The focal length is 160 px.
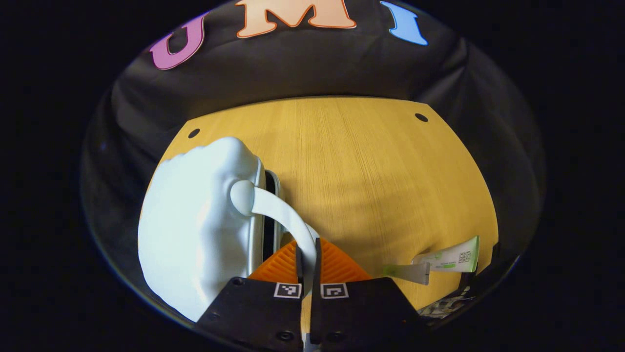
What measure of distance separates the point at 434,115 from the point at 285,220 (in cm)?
68.1

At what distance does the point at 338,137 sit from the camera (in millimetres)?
382

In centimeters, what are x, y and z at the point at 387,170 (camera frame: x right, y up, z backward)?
(17.0, 1.9, -32.0)

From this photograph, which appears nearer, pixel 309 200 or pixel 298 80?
pixel 309 200

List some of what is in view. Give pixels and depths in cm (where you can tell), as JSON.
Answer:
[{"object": "small white hard-shell suitcase", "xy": [195, 230]}, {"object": "wooden table", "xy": [371, 176], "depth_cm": 31.6}]

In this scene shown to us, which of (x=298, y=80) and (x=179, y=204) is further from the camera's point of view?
(x=298, y=80)

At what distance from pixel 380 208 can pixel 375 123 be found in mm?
285

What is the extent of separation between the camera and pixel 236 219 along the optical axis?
0.142 meters

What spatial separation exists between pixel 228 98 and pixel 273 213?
573 mm

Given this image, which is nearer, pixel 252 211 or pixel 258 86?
pixel 252 211

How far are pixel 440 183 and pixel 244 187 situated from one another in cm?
41.1

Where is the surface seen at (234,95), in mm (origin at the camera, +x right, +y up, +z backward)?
(-287, 351, -451)

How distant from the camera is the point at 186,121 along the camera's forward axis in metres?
0.525

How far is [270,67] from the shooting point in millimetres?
365

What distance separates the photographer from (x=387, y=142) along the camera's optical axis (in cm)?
36.5

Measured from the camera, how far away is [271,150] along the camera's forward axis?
374 millimetres

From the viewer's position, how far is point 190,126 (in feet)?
1.636

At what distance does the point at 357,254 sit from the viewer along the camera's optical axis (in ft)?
0.769
